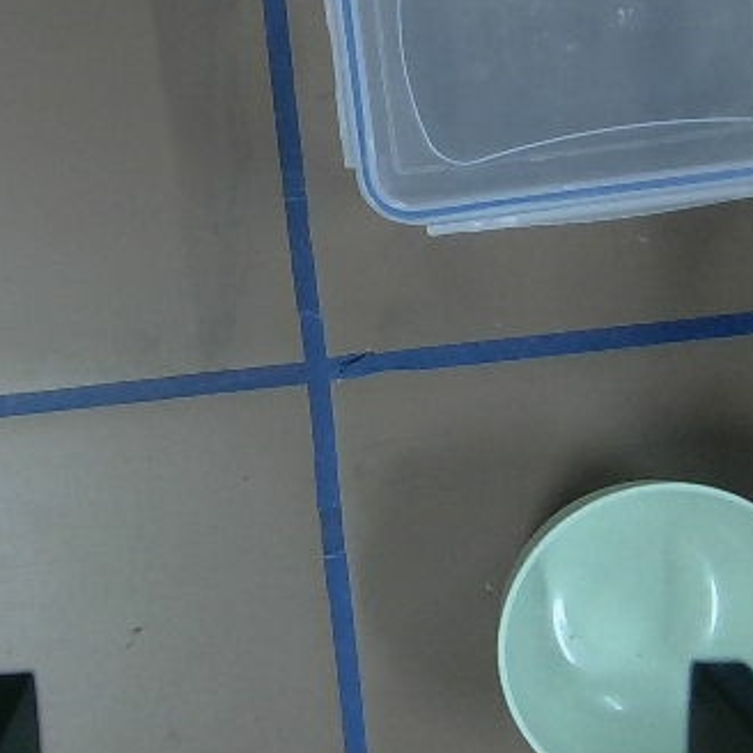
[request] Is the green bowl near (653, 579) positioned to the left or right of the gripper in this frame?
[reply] For the green bowl near (653, 579), it's right.
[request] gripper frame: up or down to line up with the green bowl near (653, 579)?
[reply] You'd move down.
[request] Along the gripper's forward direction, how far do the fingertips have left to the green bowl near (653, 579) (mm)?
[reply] Around 309 mm forward.
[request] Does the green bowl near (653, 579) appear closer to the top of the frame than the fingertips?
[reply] Yes.
